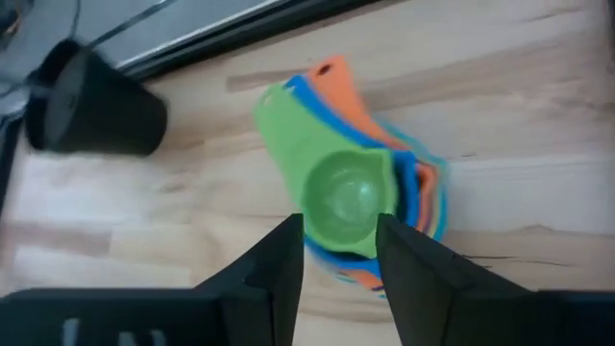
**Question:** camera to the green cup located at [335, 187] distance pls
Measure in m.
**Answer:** ~0.174 m

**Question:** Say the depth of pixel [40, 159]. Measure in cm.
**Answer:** ~53.6 cm

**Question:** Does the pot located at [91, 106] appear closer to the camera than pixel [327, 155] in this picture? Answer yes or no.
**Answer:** no

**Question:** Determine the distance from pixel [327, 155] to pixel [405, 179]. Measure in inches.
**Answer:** ~1.7 in

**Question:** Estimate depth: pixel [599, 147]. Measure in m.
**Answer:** ~0.168 m

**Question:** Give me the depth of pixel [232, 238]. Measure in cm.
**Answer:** ~28.0 cm

